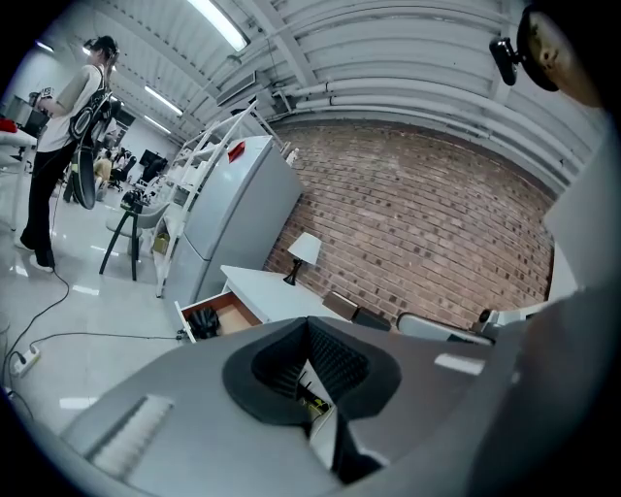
(1) Does the surface at (296,140) sit beyond the 30in mark from the camera? Write 1 for yes and 0 for no.
Solution: 1
(2) Which one is farther, camera-wise: the surface at (313,182) or the surface at (233,158)?
Solution: the surface at (313,182)
(3) How far is the drawer from me, looking through this camera? Answer None if you can't see it.
Solution: ~26.6in
